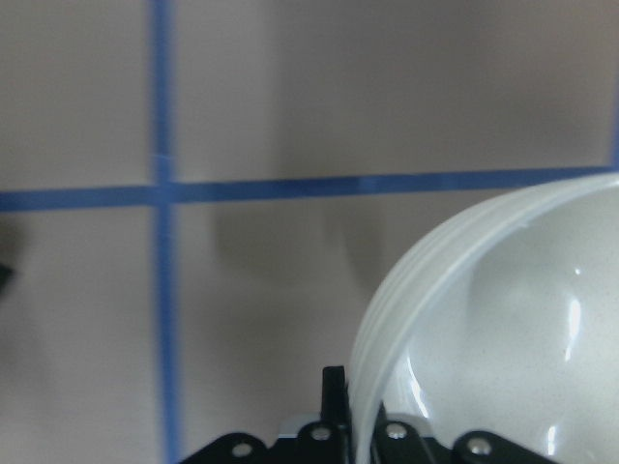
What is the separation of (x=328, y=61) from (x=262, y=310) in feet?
0.427

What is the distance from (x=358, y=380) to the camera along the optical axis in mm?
137

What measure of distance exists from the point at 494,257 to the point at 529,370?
0.054 meters

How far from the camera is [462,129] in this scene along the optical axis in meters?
0.239

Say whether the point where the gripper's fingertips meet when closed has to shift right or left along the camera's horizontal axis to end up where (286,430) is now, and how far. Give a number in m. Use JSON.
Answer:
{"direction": "left", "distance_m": 0.019}

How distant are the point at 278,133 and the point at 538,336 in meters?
0.152

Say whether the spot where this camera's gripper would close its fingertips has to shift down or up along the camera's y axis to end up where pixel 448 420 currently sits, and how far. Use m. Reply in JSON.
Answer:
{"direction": "down", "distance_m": 0.023}

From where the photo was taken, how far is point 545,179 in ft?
0.824

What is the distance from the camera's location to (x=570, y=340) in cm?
19.4

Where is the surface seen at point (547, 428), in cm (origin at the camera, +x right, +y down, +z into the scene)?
(10.3, 8.5, 19.5)

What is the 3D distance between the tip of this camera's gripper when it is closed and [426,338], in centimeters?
5.0

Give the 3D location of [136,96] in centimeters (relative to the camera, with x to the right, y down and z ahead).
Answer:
(-8.3, -6.5, 21.3)

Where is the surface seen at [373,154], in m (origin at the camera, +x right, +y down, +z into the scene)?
(0.032, -0.041, 0.233)

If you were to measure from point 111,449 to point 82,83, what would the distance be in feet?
0.605

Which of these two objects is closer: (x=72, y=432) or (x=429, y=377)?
(x=429, y=377)

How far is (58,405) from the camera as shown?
0.225 metres

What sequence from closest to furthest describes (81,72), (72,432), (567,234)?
(567,234)
(81,72)
(72,432)

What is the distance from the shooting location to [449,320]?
7.60 inches

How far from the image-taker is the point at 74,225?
214mm

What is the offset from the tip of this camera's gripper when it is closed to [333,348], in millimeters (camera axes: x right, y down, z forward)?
(-1, 4, 80)

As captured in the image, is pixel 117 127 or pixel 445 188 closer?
pixel 117 127

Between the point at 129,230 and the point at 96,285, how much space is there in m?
0.031

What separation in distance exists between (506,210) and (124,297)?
17.7 cm

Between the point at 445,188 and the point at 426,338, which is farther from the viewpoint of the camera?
the point at 445,188

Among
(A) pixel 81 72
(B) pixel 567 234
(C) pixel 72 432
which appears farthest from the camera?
(C) pixel 72 432

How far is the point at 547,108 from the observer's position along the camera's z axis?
24.5 centimetres

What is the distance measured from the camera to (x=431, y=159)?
0.239m
